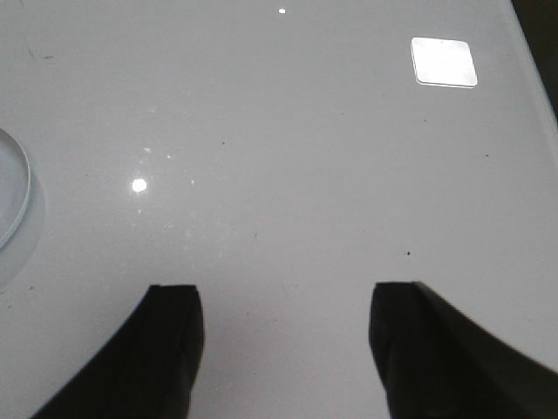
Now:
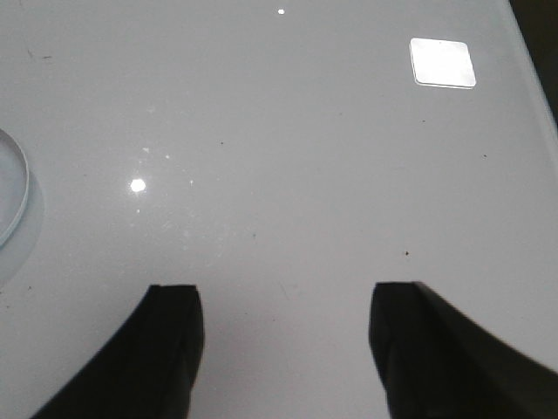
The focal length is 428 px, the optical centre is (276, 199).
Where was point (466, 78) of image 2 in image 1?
[468, 77]
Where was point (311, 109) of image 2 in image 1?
[312, 109]
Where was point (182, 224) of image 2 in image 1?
[183, 224]
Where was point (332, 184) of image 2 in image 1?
[333, 184]
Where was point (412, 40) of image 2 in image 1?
[414, 39]
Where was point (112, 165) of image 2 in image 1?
[114, 165]
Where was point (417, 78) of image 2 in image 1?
[418, 78]
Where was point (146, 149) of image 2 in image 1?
[147, 149]
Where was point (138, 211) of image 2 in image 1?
[139, 211]
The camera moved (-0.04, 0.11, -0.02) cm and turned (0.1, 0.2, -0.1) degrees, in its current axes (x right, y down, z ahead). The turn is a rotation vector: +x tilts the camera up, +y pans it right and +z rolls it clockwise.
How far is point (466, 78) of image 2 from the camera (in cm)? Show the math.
In image 1: (468, 77)
Lens distortion: small
Corrected for the turn = (468, 77) rotated by (-0.1, -0.2, 0.1) degrees = (466, 78)
Parallax in x = 466 − 466 = 0 px, too small to triangulate
Depth by eye ≈ 54.7 cm
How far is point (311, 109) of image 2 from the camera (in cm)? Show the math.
In image 1: (312, 109)
Lens distortion: small
Corrected for the turn = (312, 109) rotated by (-0.1, -0.2, 0.1) degrees = (311, 110)
Parallax in y = 110 − 109 = 1 px, too small to triangulate
Depth by eye ≈ 50.0 cm
